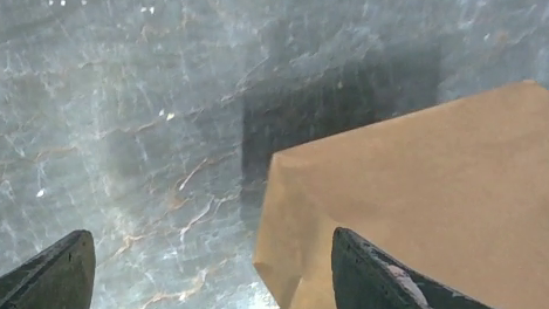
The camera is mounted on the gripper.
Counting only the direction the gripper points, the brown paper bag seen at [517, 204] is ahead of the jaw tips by 10.2 centimeters.
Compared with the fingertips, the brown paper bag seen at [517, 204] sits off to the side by 18.9 centimeters to the right.
